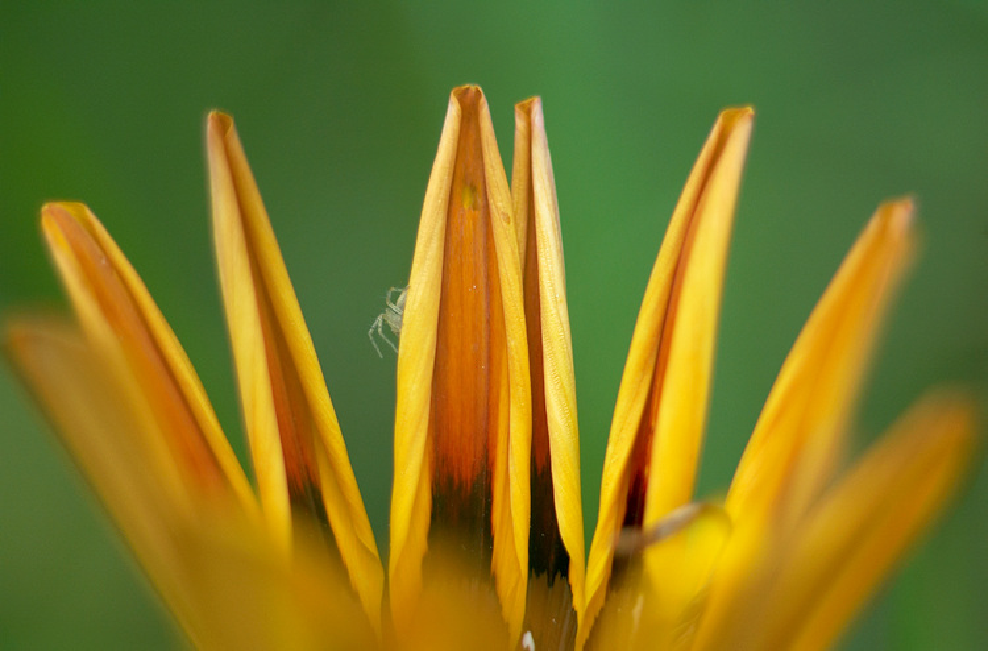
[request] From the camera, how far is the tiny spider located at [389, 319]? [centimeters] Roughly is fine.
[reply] Close to 9 centimeters.
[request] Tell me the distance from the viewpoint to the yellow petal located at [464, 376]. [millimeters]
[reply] 77 millimeters or so.
